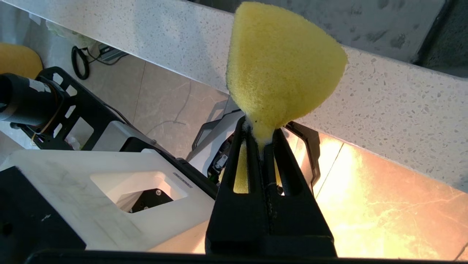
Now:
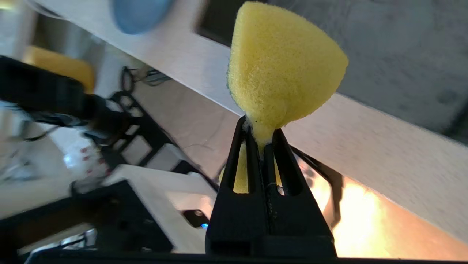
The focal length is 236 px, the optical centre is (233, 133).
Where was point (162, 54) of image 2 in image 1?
[85, 14]
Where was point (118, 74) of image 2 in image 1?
[69, 56]
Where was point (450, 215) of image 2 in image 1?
[421, 152]
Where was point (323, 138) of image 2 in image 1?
hidden
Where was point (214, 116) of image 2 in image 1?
[181, 89]
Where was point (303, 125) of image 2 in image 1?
hidden
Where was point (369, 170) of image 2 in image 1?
[333, 116]
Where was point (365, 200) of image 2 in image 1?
[341, 152]
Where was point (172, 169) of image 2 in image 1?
[121, 148]
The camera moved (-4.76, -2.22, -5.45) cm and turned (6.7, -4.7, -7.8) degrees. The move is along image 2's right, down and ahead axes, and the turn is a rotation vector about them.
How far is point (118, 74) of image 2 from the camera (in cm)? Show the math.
Same point in image 1: (69, 56)
Lens distortion: small
Corrected for the turn = (69, 56) rotated by (-6.7, 4.7, 7.8) degrees = (110, 70)
Disparity in x = 110 − 118 = -8 px, too small to triangulate
Estimated depth ≈ 204.1 cm
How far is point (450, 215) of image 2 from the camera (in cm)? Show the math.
Same point in image 1: (421, 152)
Lens distortion: too large to triangulate
Estimated depth ≈ 28.1 cm
